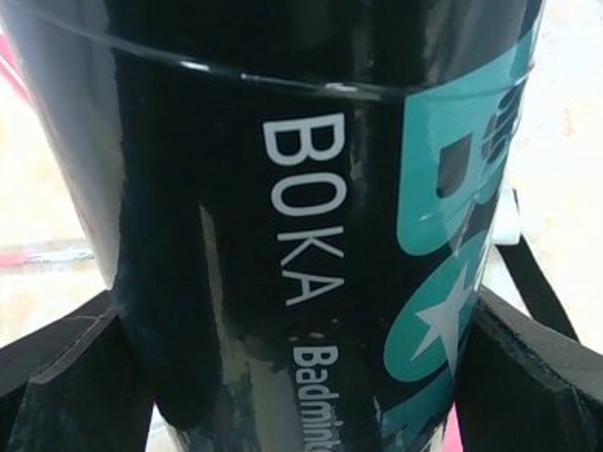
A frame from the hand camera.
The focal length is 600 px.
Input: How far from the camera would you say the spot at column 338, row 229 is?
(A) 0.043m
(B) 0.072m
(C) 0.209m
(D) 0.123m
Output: (B)
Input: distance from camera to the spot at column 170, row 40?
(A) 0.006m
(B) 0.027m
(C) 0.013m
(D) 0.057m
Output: (D)
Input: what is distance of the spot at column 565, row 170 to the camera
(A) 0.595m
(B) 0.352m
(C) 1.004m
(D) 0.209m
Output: (B)
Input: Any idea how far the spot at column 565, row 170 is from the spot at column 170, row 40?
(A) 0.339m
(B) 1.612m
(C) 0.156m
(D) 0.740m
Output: (A)
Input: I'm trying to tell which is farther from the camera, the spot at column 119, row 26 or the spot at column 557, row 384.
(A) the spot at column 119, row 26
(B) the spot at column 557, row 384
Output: (B)
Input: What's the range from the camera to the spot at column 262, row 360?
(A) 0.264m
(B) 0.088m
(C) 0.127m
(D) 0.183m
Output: (B)
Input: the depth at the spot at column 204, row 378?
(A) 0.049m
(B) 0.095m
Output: (B)
